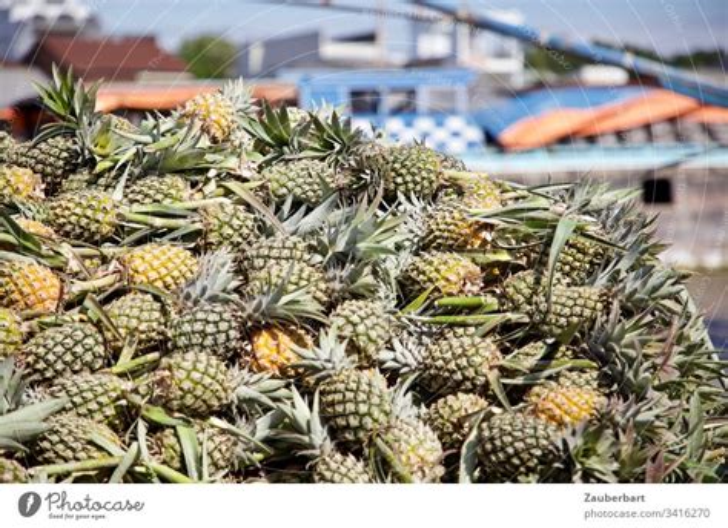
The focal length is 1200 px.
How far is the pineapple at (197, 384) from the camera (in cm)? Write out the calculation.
Edge pixels: (152, 384), (232, 384)
True span ≈ 17.3 cm
Span in the image = 232 - 152 = 80 px
Distance from the camera = focal length · true span / span in the image = 1200 · 17.3 / 80 = 259.5 cm
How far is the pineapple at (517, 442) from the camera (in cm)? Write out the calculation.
Edge pixels: (477, 448), (557, 448)
True span ≈ 17.3 cm
Span in the image = 557 - 477 = 80 px
Distance from the camera = focal length · true span / span in the image = 1200 · 17.3 / 80 = 259.5 cm
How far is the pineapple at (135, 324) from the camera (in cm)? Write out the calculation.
Edge pixels: (103, 330), (167, 330)
True span ≈ 14.5 cm
Span in the image = 167 - 103 = 64 px
Distance from the camera = focal length · true span / span in the image = 1200 · 14.5 / 64 = 271.9 cm
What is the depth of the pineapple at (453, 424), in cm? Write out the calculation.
Edge pixels: (483, 397), (444, 449)
True span ≈ 14.4 cm
Span in the image = √((483 - 444)² + (449 - 397)²) = 65 px
Distance from the camera = focal length · true span / span in the image = 1200 · 14.4 / 65 = 265.8 cm
